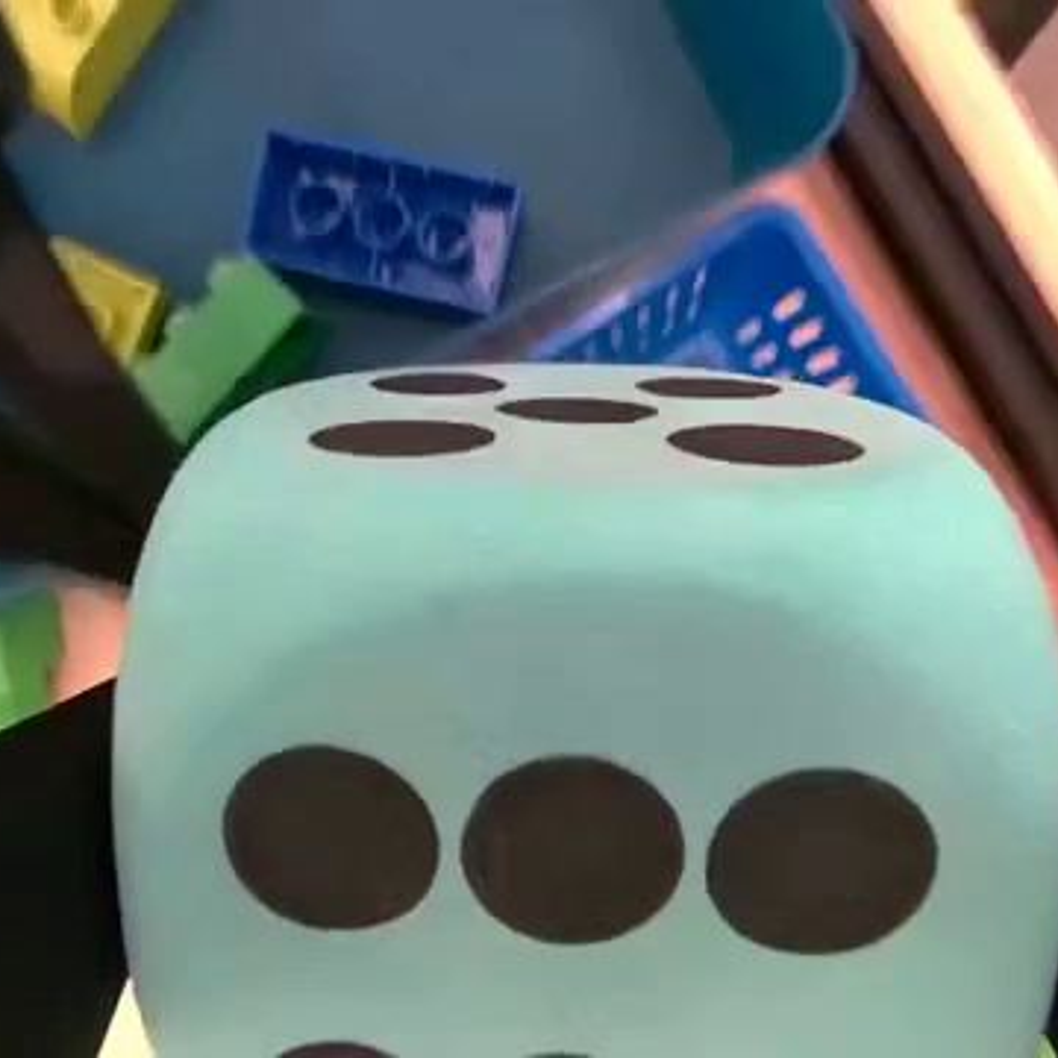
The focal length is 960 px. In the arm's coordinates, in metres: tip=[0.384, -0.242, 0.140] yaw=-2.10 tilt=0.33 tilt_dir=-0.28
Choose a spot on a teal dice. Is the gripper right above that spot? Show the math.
Teal dice: at (592, 768)
Going straight down, the gripper lands at: (563, 694)
Offset right in the picture ≈ 0.001 m
Offset up in the picture ≈ 0.003 m
Picture right, in the arm's axes = (cos(yaw), sin(yaw)) = (cos(-2.10), sin(-2.10)) = (-0.505, -0.863)
Picture up, in the arm's axes = (-sin(yaw), cos(yaw)) = (0.863, -0.505)
Move = offset right × picture right + offset up × picture up = 0.001 × (-0.505, -0.863) + 0.003 × (0.863, -0.505) = (0.002, -0.002) m
Goal = tip + move = (0.384, -0.242) + (0.002, -0.002) = (0.386, -0.244) m
Length of the move = √(0.002² + (-0.002)²) = 0.003 m
Lined up (within 0.02 m)? 0.003 < 0.02, so yes
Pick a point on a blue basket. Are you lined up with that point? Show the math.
Blue basket: at (747, 312)
Going straight down, the gripper lands at: (563, 694)
Offset right in the picture ≈ 0.044 m
Offset up in the picture ≈ 0.066 m
Picture right, in the arm's axes = (cos(yaw), sin(yaw)) = (cos(-2.10), sin(-2.10)) = (-0.505, -0.863)
Picture up, in the arm's axes = (-sin(yaw), cos(yaw)) = (0.863, -0.505)
Move = offset right × picture right + offset up × picture up = 0.044 × (-0.505, -0.863) + 0.066 × (0.863, -0.505) = (0.035, -0.071) m
Goal = tip + move = (0.384, -0.242) + (0.035, -0.071) = (0.419, -0.313) m
Length of the move = √(0.035² + (-0.071)²) = 0.079 m
Lined up (within 0.02 m)? 0.079 ≥ 0.02, so no
